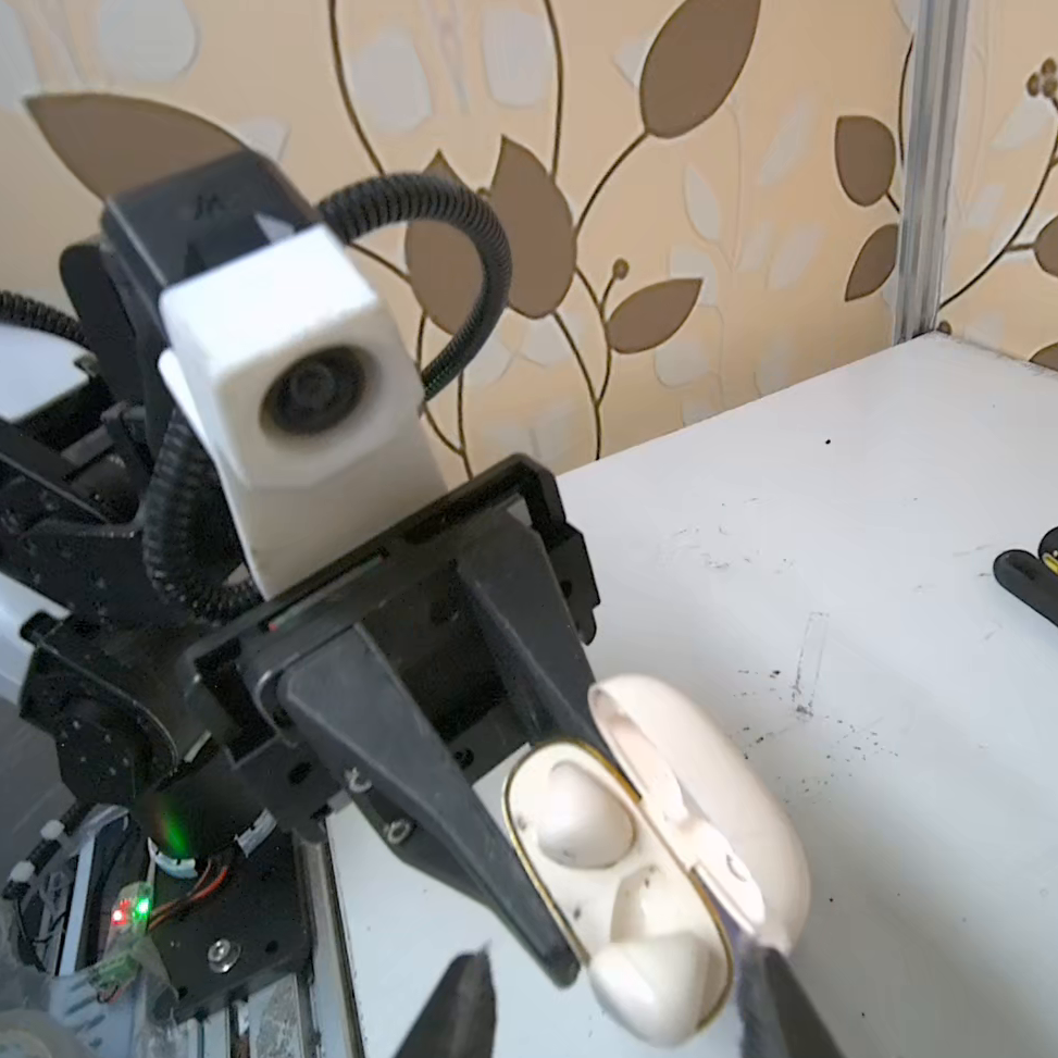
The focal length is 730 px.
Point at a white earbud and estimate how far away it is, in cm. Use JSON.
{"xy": [583, 822], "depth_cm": 13.4}
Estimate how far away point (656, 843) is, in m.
0.14
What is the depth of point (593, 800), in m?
0.14
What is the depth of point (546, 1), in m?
0.56
